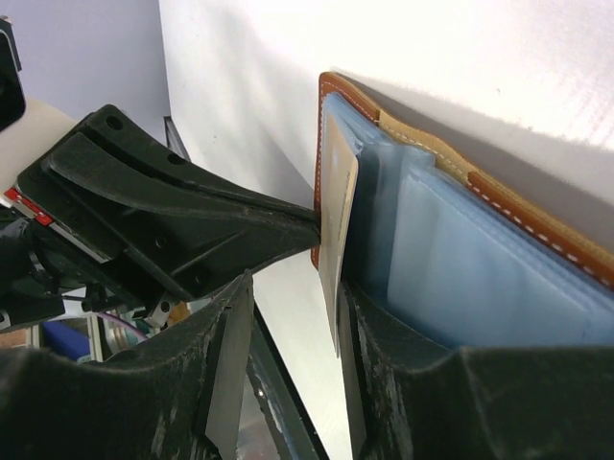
Please say if the gold card seen at <340, 163> is on the left or right of the tool. Use a full sentence. Aligning the TCP with the gold card seen at <340, 163> requires a shift to the right.
